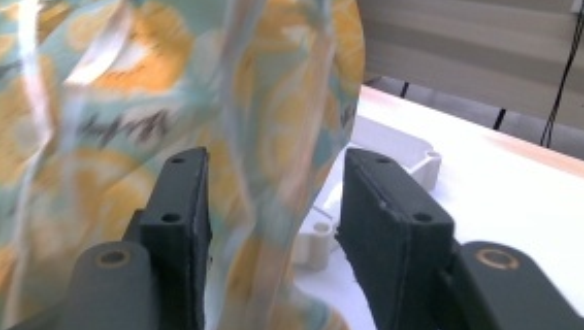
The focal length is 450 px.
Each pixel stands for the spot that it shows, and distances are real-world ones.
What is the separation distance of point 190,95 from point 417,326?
86 mm

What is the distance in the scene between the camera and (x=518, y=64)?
1530mm

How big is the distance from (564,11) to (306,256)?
1.385m

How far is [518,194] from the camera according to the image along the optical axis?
1.521 feet

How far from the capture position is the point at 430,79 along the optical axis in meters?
1.759

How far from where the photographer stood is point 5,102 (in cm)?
14.9

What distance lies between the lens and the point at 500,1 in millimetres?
1494

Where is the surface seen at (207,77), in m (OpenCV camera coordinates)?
(-0.027, -0.028, 0.139)

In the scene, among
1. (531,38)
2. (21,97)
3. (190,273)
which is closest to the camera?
(190,273)

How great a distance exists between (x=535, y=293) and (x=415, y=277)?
0.019 metres

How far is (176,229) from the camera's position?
6.9 cm

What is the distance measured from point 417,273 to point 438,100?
2016 millimetres

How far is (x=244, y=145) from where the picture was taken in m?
0.134

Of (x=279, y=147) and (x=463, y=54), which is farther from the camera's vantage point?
(x=463, y=54)

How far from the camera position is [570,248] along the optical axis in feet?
1.311

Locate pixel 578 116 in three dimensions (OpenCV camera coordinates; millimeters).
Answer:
(875, -151, 1488)

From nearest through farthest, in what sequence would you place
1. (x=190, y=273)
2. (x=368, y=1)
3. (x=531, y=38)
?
(x=190, y=273), (x=531, y=38), (x=368, y=1)

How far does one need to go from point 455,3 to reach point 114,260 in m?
1.731

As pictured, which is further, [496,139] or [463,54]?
[463,54]

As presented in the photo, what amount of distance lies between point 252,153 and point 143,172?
0.033 metres

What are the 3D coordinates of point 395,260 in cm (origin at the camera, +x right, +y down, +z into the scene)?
(1.7, 1.6, 7.9)

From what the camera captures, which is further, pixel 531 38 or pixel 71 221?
pixel 531 38

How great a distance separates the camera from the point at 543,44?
145.8 cm
